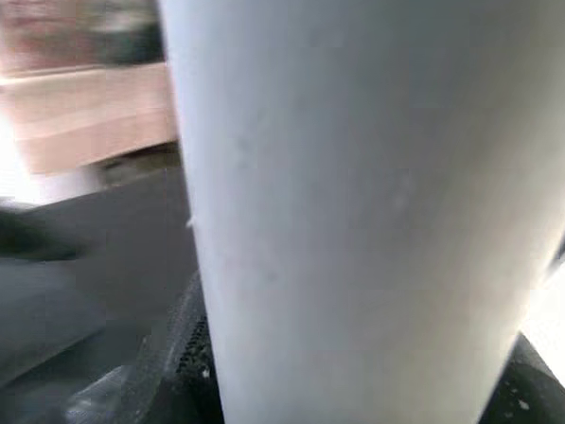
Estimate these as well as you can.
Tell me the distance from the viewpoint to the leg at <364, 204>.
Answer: 45 mm
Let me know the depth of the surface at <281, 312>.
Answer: 55 mm
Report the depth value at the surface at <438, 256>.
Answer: 47 mm
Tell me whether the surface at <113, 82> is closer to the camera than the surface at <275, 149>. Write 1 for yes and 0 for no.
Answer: 0
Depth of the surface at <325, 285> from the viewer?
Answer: 51 mm
